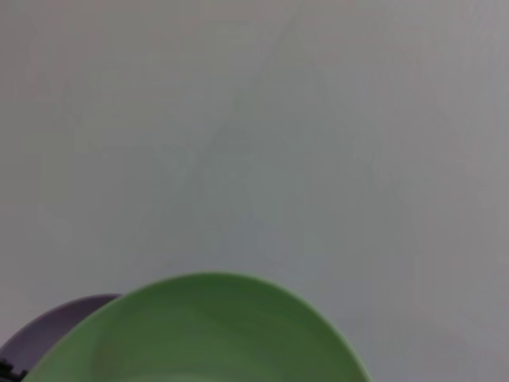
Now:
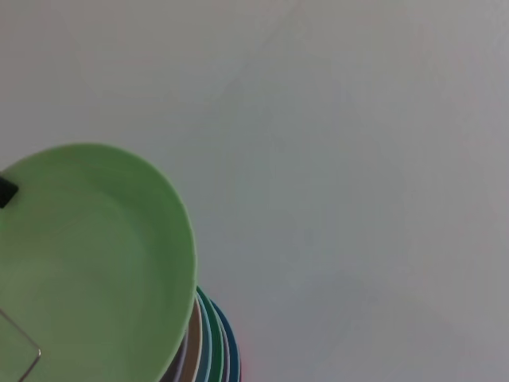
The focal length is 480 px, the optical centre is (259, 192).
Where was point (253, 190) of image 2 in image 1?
[261, 231]
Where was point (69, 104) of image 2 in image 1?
[65, 164]
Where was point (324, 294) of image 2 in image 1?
[348, 332]
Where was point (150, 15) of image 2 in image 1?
[137, 65]
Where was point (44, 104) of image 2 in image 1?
[40, 167]
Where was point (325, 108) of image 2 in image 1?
[323, 139]
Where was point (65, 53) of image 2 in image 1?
[55, 113]
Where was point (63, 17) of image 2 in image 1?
[49, 77]
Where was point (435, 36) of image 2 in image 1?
[423, 54]
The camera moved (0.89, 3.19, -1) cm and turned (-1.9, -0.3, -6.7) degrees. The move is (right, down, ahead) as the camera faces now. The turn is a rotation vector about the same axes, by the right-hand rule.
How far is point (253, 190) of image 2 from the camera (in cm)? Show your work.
Match in image 1: (261, 231)
Lens distortion: small
Corrected for the turn = (261, 231) rotated by (1.9, 0.3, 6.7) degrees = (260, 215)
Parallax in y = 215 - 190 = 25 px
Pixels from centre = 215 - 192 = 23 px
Depth = (focal length × move down - pixels from centre × move ahead) / parallax = (480 × 3.19 - 23 × (-1)) / 25 = (1531.2 - (-23)) / 25 = 1554.2 / 25 = 62.2 cm
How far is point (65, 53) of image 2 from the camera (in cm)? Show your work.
Match in image 1: (55, 113)
Lens distortion: small
Corrected for the turn = (55, 113) rotated by (1.9, 0.3, 6.7) degrees = (68, 73)
Parallax in y = 73 - 53 = 20 px
Pixels from centre = 73 - 192 = -119 px
Depth = (focal length × move down - pixels from centre × move ahead) / parallax = (480 × 3.19 - (-119) × (-1)) / 20 = (1531.2 - 119) / 20 = 1412.2 / 20 = 70.6 cm
